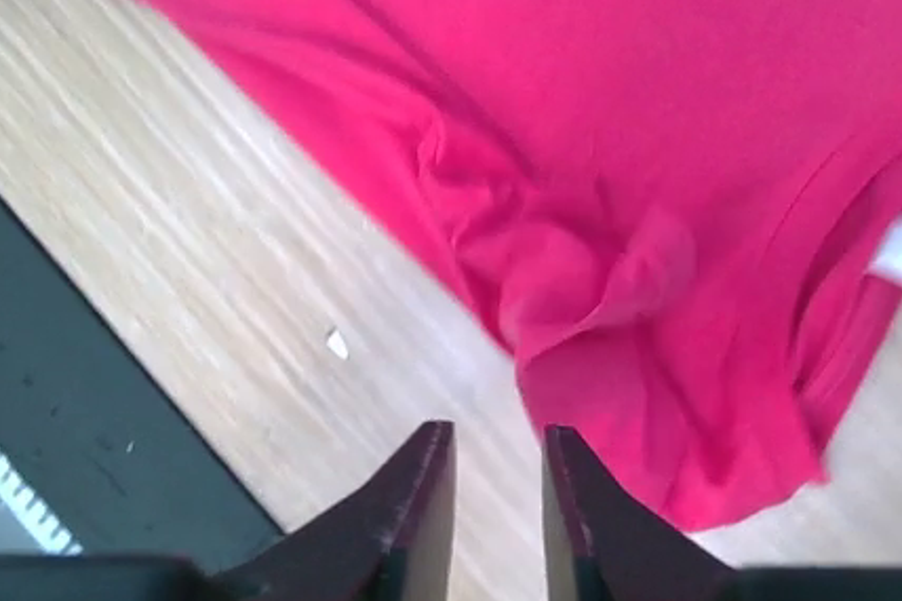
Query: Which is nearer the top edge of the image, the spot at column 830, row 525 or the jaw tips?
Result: the jaw tips
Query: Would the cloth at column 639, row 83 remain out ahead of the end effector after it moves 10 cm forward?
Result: yes
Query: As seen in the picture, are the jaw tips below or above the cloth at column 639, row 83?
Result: below
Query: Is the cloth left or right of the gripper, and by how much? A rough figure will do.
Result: right: 6 cm
